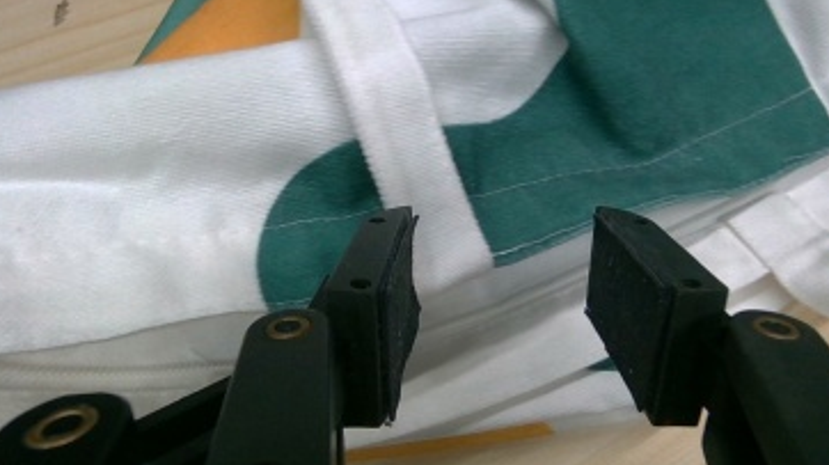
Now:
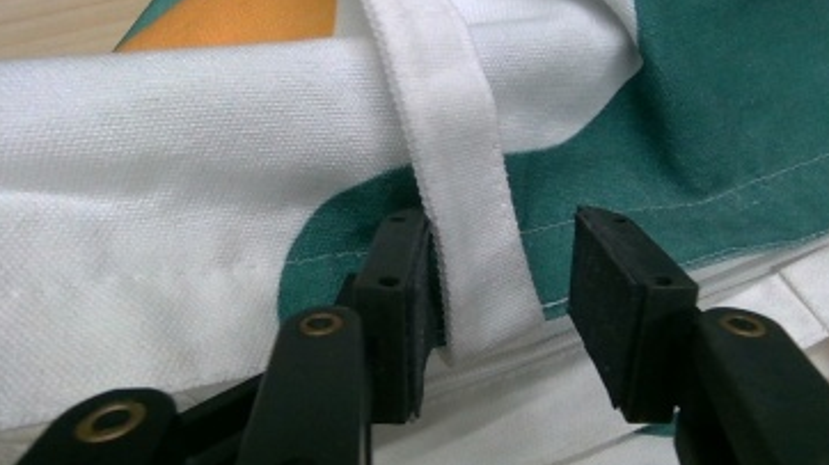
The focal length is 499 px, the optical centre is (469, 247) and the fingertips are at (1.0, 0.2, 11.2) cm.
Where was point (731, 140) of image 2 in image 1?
[668, 104]
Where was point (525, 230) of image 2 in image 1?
[478, 194]
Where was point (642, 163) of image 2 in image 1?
[586, 132]
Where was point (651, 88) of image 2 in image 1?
[580, 61]
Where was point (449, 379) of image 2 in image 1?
[424, 334]
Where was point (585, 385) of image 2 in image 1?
[548, 332]
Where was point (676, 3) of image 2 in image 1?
out of view
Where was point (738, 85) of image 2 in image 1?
[667, 54]
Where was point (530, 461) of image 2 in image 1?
[502, 400]
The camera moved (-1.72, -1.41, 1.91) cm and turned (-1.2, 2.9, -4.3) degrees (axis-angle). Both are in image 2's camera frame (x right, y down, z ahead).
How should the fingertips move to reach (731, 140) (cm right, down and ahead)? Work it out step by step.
In image 1: (668, 104)
Lens distortion: small
Corrected for the turn = (668, 104) rotated by (1.2, -2.9, 4.3) degrees = (651, 110)
Shift in x = 651 − 731 = -80 px
Pixels from centre = 651 − 469 = 182 px
Depth = (focal length × move right − pixels from centre × move ahead) / shift = (499 × (-1.72) − 182 × 1.91) / (-80) = (-858.28 − 347.62) / (-80) = -1205.9 / (-80) = 15.1 cm
Right of the camera = (x − centre x) × depth / focal length = (731 − 469) × 15.1 / 499 = 7.9 cm
Down from the camera = (y − centre y) × depth / focal length = (140 − 247) × 15.1 / 499 = -3.2 cm
Offset = (right, down, depth) − fingertips = (7.9, -3.2, 15.1) − (1.0, 0.2, 11.2) = (6.9, -3.4, 3.9) cm
Between the fingers? no
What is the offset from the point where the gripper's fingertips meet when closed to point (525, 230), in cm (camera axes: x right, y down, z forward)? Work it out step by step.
In image 1: (478, 194)
Lens distortion: small
Corrected for the turn = (478, 194) rotated by (1.2, -2.9, 4.3) degrees = (457, 183)
Shift in x = 457 − 525 = -68 px
Pixels from centre = 457 − 469 = -12 px
Depth = (focal length × move right − pixels from centre × move ahead) / shift = (499 × (-1.72) − (-12) × 1.91) / (-68) = (-858.28 − (-22.92)) / (-68) = -835.36 / (-68) = 12.3 cm
Right of the camera = (x − centre x) × depth / focal length = (525 − 469) × 12.3 / 499 = 1.4 cm
Down from the camera = (y − centre y) × depth / focal length = (230 − 247) × 12.3 / 499 = -0.4 cm
Offset = (right, down, depth) − fingertips = (1.4, -0.4, 12.3) − (1.0, 0.2, 11.2) = (0.4, -0.6, 1.1) cm
Between the fingers? maybe
